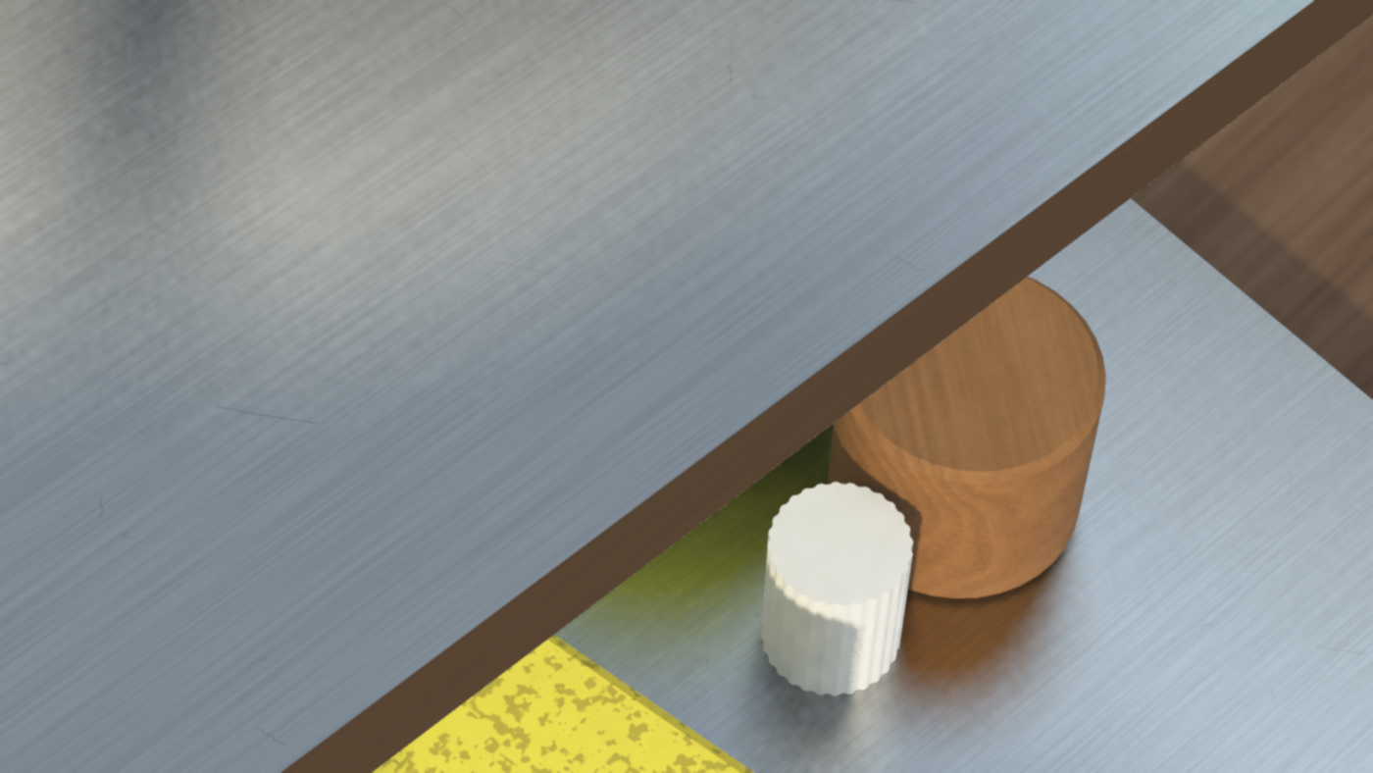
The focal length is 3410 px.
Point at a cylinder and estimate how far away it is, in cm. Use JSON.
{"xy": [984, 443], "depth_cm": 46.3}
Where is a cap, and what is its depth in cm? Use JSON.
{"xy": [836, 588], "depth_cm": 45.9}
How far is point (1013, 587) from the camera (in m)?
0.487
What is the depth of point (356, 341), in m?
0.233
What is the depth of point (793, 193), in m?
0.241
